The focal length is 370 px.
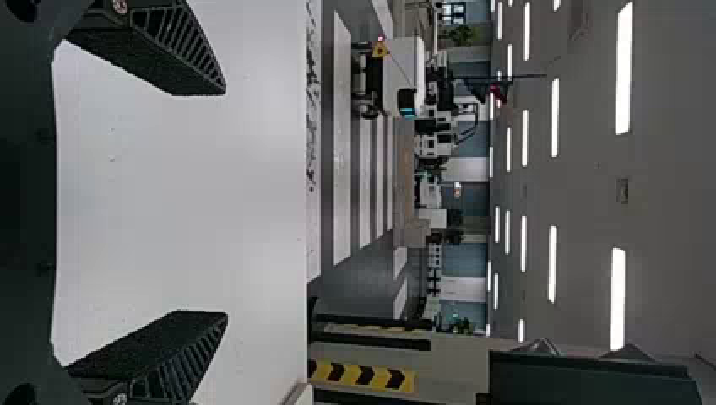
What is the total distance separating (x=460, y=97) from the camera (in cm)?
1156.5

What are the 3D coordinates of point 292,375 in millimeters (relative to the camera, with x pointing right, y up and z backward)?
(-117, -289, -604)

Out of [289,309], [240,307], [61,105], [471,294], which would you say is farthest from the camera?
[471,294]

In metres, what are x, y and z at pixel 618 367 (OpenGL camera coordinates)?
(0.987, -0.644, -1.406)

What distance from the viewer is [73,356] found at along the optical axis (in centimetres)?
25.1

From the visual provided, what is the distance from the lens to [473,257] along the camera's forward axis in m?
12.053

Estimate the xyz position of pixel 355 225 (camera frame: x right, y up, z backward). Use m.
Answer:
(-0.089, -0.263, -3.963)

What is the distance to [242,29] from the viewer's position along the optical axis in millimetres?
454

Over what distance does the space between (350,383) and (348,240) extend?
5.311 ft

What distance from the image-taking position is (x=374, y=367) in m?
2.303

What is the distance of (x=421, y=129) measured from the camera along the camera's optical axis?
9.225 metres

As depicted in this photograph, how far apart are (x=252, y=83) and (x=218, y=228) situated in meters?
0.198

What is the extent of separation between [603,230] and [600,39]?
88.55 inches

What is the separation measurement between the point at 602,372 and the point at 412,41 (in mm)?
3223

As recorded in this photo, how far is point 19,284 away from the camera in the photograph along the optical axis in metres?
0.097

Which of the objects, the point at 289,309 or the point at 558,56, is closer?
the point at 289,309

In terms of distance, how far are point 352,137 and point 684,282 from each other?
3009mm

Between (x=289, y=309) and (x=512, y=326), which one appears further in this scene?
(x=512, y=326)

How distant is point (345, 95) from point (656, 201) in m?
2.864

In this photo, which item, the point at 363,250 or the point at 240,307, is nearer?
the point at 240,307

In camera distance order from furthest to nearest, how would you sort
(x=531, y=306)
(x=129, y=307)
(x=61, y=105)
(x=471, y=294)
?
(x=471, y=294) > (x=531, y=306) > (x=129, y=307) > (x=61, y=105)

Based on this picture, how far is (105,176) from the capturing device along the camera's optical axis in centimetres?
27.4

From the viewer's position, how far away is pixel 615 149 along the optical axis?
12.552 ft
